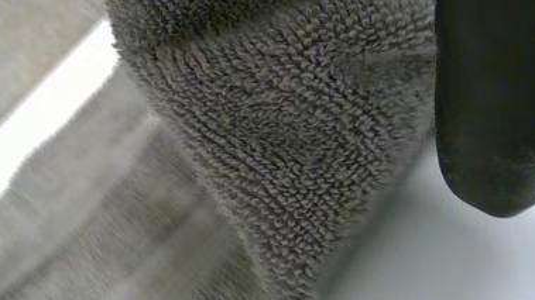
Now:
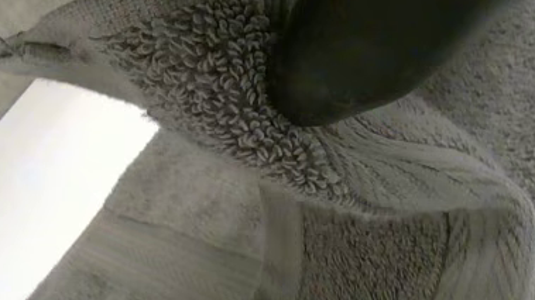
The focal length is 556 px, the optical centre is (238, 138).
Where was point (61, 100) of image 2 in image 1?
[103, 56]
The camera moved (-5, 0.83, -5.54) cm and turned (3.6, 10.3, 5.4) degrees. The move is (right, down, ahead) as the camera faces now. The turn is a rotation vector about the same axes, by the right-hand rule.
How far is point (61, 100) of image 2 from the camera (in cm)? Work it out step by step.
In image 1: (103, 56)
Lens distortion: small
Corrected for the turn = (103, 56) rotated by (-3.6, -10.3, -5.4) degrees = (-14, 106)
Shift in x = -14 - 61 = -75 px
Pixels from centre = -14 - 238 = -252 px
Depth = (focal length * move right - pixels from centre * move ahead) / shift = (556 * (-5) - (-252) * (-5.54)) / (-75) = (-2780 - 1396.08) / (-75) = -4176.08 / (-75) = 55.7 cm
